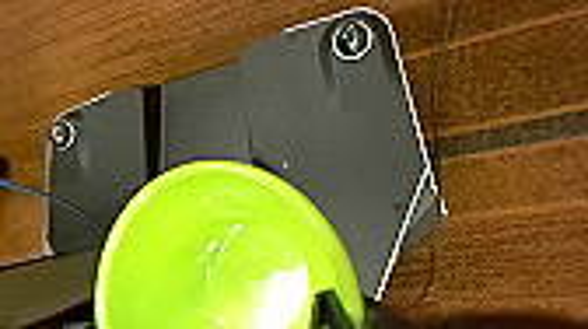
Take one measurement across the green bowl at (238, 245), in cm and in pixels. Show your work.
Real size ≈ 10.1 cm
Opposite edges: (106, 245), (341, 245)
Apparent size = 341 - 106 = 235 px
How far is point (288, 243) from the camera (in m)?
0.155
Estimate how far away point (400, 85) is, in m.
0.400
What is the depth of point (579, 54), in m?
0.583
